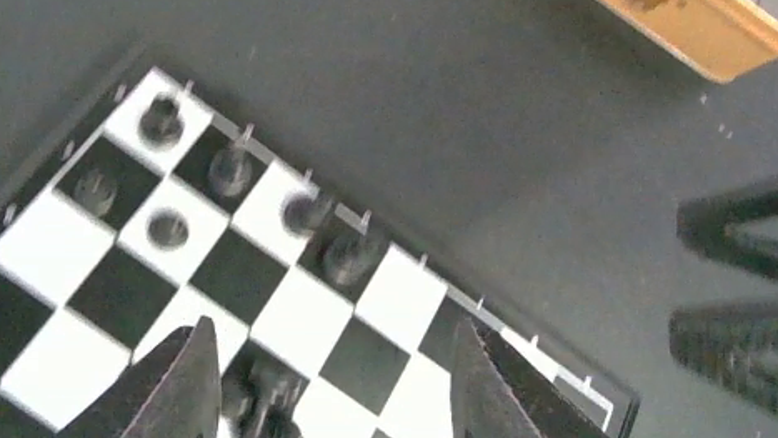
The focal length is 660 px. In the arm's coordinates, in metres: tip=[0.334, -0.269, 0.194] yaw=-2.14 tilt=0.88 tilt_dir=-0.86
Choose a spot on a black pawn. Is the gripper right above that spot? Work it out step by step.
Black pawn: pixel (159, 124)
Where the gripper would land: (187, 382)
Offset right in the picture ≈ -0.023 m
Offset up in the picture ≈ 0.097 m
Picture right, in the arm's axes = (cos(yaw), sin(yaw)) = (cos(-2.14), sin(-2.14)) = (-0.539, -0.842)
Picture up, in the arm's axes = (-sin(yaw), cos(yaw)) = (0.842, -0.539)
Move = offset right × picture right + offset up × picture up = -0.023 × (-0.539, -0.842) + 0.097 × (0.842, -0.539) = (0.094, -0.033) m
New position = tip + move = (0.334, -0.269) + (0.094, -0.033) = (0.428, -0.302) m
Length of the move = √(0.094² + (-0.033)²) = 0.100 m
Lined up (within 0.02 m)? 0.100 ≥ 0.02, so no
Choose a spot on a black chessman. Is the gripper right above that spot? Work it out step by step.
Black chessman: pixel (352, 255)
Where the gripper would land: (187, 382)
Offset right in the picture ≈ 0.061 m
Offset up in the picture ≈ 0.051 m
Picture right, in the arm's axes = (cos(yaw), sin(yaw)) = (cos(-2.14), sin(-2.14)) = (-0.539, -0.842)
Picture up, in the arm's axes = (-sin(yaw), cos(yaw)) = (0.842, -0.539)
Move = offset right × picture right + offset up × picture up = 0.061 × (-0.539, -0.842) + 0.051 × (0.842, -0.539) = (0.010, -0.079) m
New position = tip + move = (0.334, -0.269) + (0.010, -0.079) = (0.344, -0.348) m
Length of the move = √(0.010² + (-0.079)²) = 0.080 m
Lined up (within 0.02 m)? 0.080 ≥ 0.02, so no
